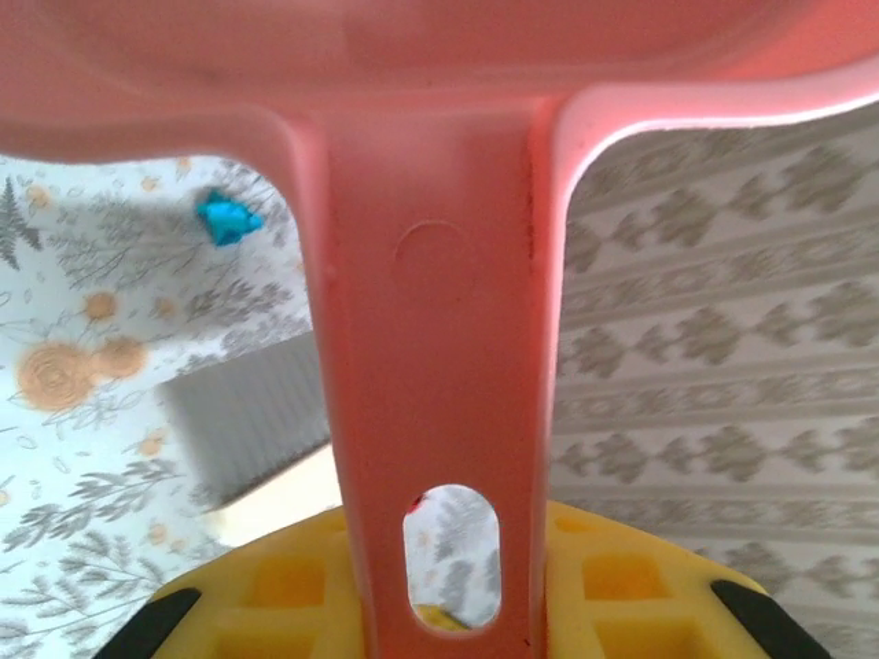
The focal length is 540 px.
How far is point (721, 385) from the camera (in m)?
0.610
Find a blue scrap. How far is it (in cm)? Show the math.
Position in the image: (227, 218)
Edges: (212, 189), (242, 237)
Apparent size = √((242 − 212)² + (237 − 189)²) = 57 px
Real size ≈ 5.0 cm
Distance from the camera = focal length × real size ÷ apparent size = 540 × 5.0 ÷ 57 = 47.4 cm
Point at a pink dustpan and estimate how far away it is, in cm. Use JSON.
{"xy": [426, 131], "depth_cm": 5.2}
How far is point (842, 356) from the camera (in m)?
0.544
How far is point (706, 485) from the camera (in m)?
0.632
